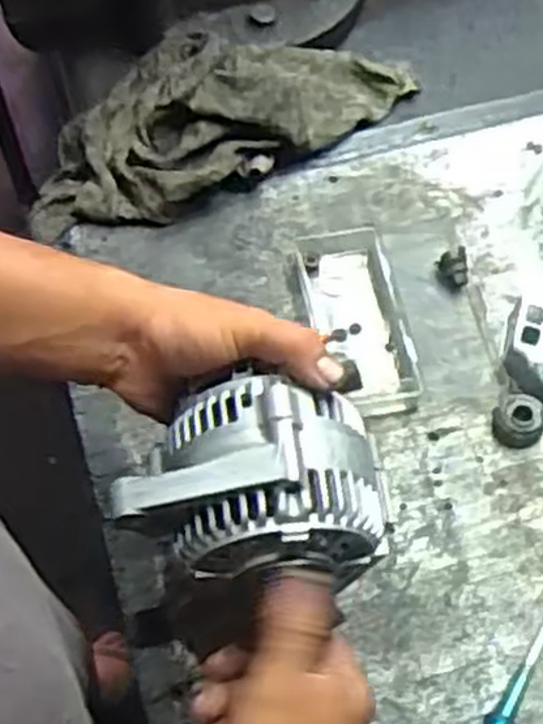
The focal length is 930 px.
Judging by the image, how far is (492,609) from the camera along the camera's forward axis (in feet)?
2.054

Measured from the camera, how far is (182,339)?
0.527 m

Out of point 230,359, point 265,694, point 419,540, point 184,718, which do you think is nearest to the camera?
point 265,694

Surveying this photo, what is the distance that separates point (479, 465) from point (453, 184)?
270 mm

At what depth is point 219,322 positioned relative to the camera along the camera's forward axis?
0.524 m

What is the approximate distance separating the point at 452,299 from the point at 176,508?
361mm

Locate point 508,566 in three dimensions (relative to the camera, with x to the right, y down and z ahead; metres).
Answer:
(0.168, 0.146, 0.644)

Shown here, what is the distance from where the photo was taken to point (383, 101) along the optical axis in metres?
0.911

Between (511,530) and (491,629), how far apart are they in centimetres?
7.8

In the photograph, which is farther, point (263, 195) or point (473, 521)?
point (263, 195)

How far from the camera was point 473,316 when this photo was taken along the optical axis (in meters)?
0.756

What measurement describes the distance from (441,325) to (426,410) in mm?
79

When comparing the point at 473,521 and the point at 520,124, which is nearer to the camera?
the point at 473,521

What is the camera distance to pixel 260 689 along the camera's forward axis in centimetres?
45.0

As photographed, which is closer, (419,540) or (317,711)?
(317,711)

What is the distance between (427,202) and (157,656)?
45.0cm

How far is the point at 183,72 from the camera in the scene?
0.804m

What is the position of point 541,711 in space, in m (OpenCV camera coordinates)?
(0.179, 0.231, 0.588)

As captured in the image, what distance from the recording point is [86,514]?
1.604m

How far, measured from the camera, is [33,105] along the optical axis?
6.425ft

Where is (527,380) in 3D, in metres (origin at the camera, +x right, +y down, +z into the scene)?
(0.193, 0.015, 0.702)

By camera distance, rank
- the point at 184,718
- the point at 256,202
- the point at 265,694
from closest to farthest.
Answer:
1. the point at 265,694
2. the point at 184,718
3. the point at 256,202

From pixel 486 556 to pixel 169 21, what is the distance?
561mm
